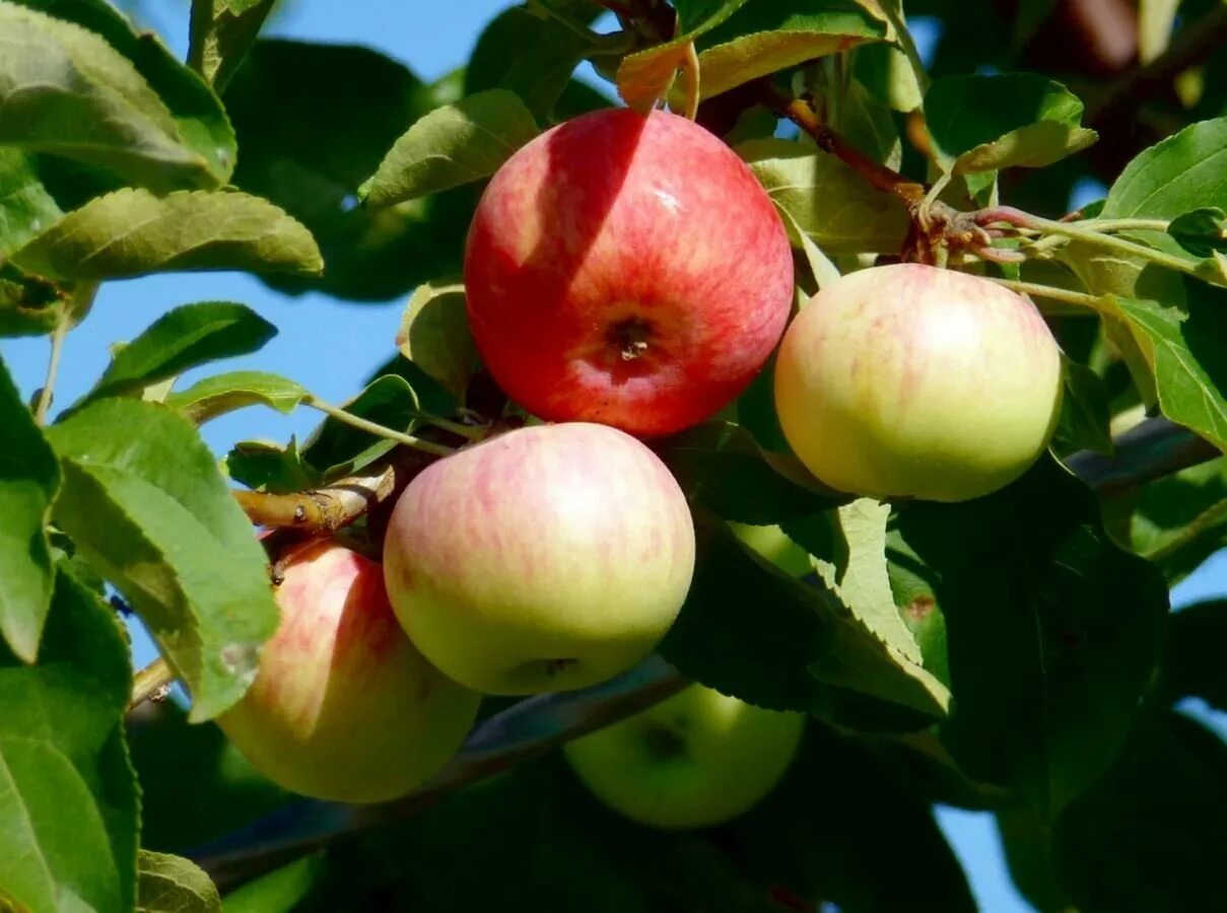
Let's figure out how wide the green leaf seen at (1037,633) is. ~5.3 centimetres
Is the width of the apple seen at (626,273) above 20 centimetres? no
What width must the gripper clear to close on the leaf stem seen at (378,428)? ~0.2 centimetres
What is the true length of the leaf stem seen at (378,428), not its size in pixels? ~3.4 centimetres
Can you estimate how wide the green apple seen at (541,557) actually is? ~6.4 centimetres
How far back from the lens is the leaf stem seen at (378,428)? ~56.2 centimetres
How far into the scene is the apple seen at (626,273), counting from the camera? ~55.2 centimetres
